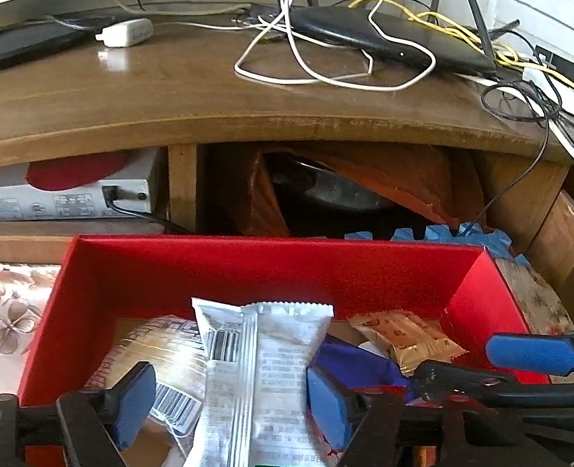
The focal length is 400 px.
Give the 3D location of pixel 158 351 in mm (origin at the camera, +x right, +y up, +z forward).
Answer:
(-65, -59, 187)

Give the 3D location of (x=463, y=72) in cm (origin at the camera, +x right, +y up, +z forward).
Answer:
(18.8, 17.1, 36.5)

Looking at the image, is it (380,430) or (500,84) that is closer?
(380,430)

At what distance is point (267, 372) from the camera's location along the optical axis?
12.9cm

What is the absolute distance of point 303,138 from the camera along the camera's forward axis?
246mm

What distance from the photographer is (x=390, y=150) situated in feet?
1.265

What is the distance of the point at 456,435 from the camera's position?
0.234ft

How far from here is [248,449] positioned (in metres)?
0.111

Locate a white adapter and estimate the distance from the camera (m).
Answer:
[126, 33], 0.343 m

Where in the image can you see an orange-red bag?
(367,189)

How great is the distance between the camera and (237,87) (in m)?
0.268

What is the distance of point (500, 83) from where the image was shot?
1.078 ft

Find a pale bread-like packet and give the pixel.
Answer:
[160,364]

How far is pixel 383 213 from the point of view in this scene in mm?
415

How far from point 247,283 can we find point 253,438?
143 mm

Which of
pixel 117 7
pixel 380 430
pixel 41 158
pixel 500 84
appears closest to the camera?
pixel 380 430

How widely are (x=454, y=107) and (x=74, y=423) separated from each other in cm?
33.3

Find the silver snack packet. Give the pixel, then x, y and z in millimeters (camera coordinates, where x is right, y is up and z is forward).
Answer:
[261,390], at (-8, -52, 125)

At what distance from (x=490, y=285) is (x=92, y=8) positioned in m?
0.643

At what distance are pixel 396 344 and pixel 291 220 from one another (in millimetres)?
187
